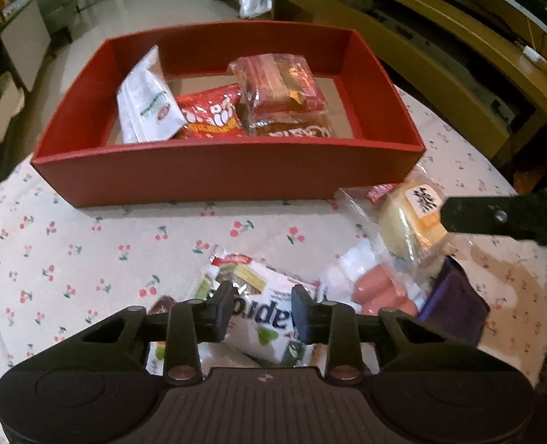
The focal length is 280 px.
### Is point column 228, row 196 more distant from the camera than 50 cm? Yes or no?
No

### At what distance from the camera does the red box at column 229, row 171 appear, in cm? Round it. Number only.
18

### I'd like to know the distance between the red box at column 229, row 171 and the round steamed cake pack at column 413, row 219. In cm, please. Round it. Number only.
13

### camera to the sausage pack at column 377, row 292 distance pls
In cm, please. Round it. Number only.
18

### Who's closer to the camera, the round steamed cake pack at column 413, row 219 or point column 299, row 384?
point column 299, row 384

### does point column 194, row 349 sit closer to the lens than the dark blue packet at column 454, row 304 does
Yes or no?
Yes

